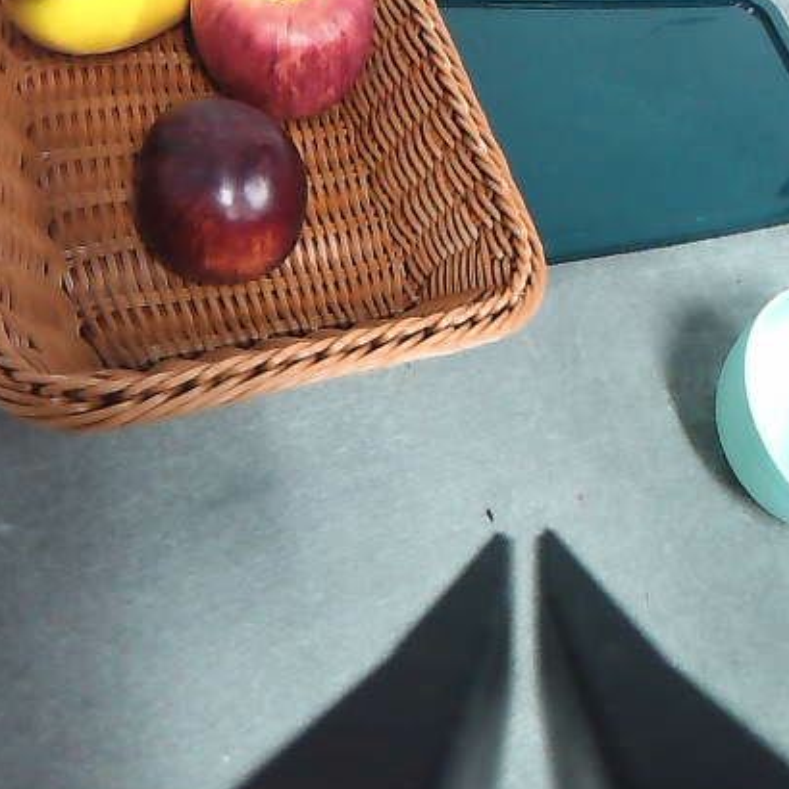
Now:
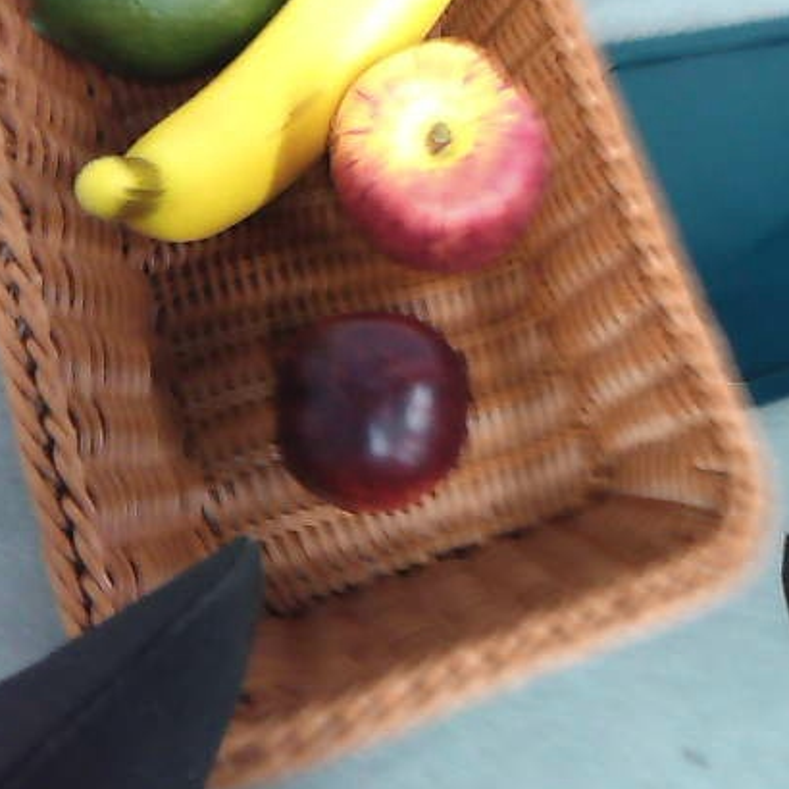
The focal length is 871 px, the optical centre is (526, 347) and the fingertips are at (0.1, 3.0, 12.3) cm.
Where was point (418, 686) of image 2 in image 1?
[259, 368]
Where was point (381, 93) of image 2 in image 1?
out of view
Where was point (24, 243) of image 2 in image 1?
out of view
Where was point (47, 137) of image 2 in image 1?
out of view
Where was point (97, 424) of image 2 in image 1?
out of view
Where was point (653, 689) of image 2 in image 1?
[460, 463]
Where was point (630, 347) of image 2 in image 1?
[442, 174]
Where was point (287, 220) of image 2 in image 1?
[150, 72]
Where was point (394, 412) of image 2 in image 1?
[242, 167]
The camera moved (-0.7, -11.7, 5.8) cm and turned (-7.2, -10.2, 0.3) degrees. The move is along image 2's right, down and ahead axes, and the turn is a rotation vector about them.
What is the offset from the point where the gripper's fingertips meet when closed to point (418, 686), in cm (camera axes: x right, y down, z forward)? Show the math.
Match in image 1: (259, 368)
Lens distortion: small
Corrected for the turn = (259, 368) rotated by (7.2, 10.2, -0.3) degrees = (421, 260)
Disparity in y = 260 - 686 = -426 px
Pixels from centre = 260 - 347 = -87 px
Depth = (focal length × move down - pixels from centre × move ahead) / disparity = (871 × (-11.7) - (-87) × 5.8) / (-426) = (-10190.7 - (-504.6)) / (-426) = -9686.1 / (-426) = 22.7 cm
Right of the camera = (x - centre x) × depth / focal length = (418 - 526) × 22.7 / 871 = -2.8 cm
Down from the camera = (y - centre y) × depth / focal length = (686 - 347) × 22.7 / 871 = 8.8 cm
Offset = (right, down, depth) - fingertips = (-2.8, 8.8, 22.7) - (0.1, 3.0, 12.3) = (-2.9, 5.8, 10.4) cm
Between the fingers? no
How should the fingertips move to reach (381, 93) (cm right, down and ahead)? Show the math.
Match in image 1: out of view, so can't triangulate
Depth ≈ 26.4 cm
Right of the camera = (x - centre x) × depth / focal length = (381 - 526) × 26.4 / 871 = -4.4 cm
Down from the camera = (y - centre y) × depth / focal length = (93 - 347) × 26.4 / 871 = -7.7 cm
Offset = (right, down, depth) - fingertips = (-4.4, -7.7, 26.4) - (0.1, 3.0, 12.3) = (-4.5, -10.7, 14.1) cm
Between the fingers? no
